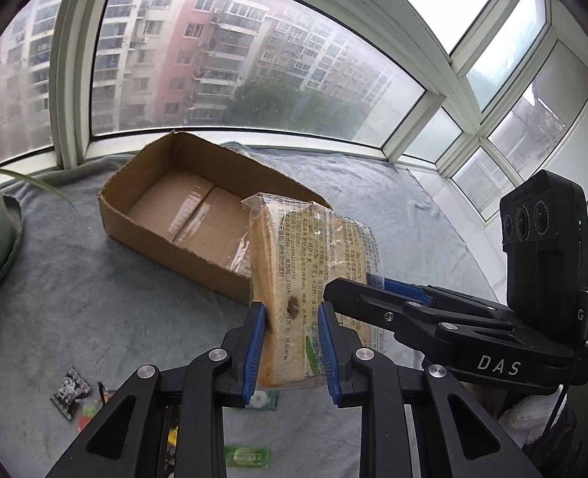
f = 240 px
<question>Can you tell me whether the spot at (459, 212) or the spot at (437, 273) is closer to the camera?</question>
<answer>the spot at (437, 273)</answer>
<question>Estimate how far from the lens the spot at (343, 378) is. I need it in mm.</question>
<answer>68 millimetres</answer>
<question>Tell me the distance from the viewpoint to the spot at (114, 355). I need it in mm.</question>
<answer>155 millimetres</answer>
